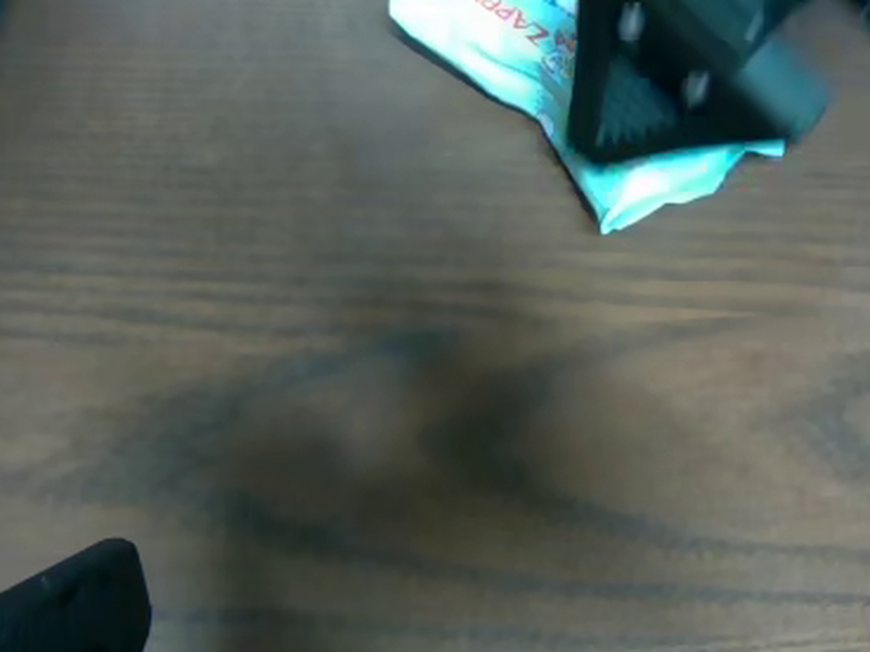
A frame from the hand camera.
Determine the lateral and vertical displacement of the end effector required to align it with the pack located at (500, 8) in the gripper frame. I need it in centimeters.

0.1 cm left and 5.2 cm up.

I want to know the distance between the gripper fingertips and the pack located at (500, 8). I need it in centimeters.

21.1 cm.

